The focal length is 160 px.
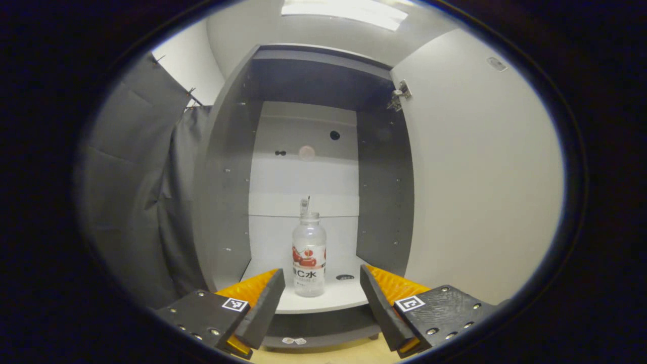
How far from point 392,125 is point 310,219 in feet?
1.042

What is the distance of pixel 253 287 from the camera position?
95 mm

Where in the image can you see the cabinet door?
(480,167)

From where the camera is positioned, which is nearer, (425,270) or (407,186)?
(425,270)

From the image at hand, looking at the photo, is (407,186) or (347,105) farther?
(347,105)

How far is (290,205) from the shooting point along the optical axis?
0.494 m

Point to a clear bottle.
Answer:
[309, 260]

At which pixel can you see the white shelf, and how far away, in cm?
(323, 299), 24.1 cm

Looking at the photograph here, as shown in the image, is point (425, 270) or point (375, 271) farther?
point (425, 270)

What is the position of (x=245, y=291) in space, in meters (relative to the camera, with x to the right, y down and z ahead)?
(-0.059, 0.094, 0.086)

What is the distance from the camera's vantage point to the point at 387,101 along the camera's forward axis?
14.23 inches

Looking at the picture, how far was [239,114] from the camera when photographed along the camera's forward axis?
0.288m

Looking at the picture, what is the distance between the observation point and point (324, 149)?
54.7 cm

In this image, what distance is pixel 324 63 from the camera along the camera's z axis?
0.298m

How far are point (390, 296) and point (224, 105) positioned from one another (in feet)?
1.118

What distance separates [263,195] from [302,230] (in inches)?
10.45

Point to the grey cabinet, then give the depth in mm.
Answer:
[222,167], 242 mm

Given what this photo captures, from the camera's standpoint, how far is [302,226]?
269mm

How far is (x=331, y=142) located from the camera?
0.556 m

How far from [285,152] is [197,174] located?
36.0 cm

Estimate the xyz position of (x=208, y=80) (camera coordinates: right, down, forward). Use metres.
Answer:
(-1.347, -1.382, 1.161)
